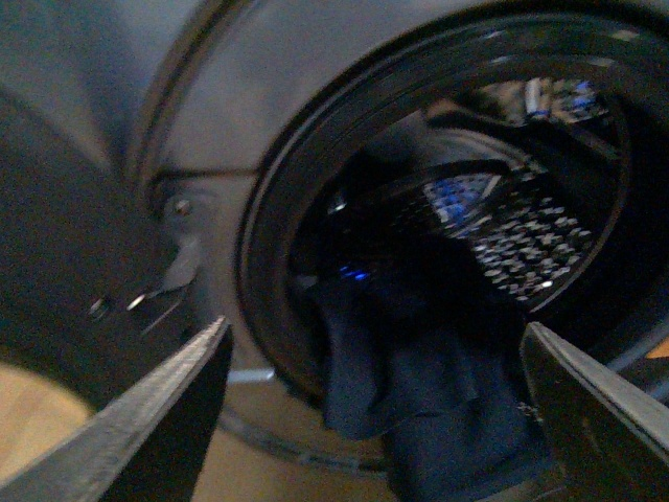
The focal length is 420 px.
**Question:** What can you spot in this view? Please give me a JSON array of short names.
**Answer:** ["front-loading washing machine", "open machine door", "metal drum with holes", "dark cloth", "gripper fingers"]

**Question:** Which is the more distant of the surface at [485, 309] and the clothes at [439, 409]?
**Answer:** the surface at [485, 309]

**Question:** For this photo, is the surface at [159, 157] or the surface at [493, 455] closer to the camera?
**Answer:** the surface at [159, 157]

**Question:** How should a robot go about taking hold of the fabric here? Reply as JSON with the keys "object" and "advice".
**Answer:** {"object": "dark cloth", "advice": "Pinch a fold of the hanging part and pull it slowly outward, keeping clear of the door and rim so it doesn't snag."}

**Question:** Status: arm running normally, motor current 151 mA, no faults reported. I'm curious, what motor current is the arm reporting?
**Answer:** 151 mA

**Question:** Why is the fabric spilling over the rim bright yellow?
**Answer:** It isn't yellow; the fabric hanging over the rim is dark, almost navy or black.

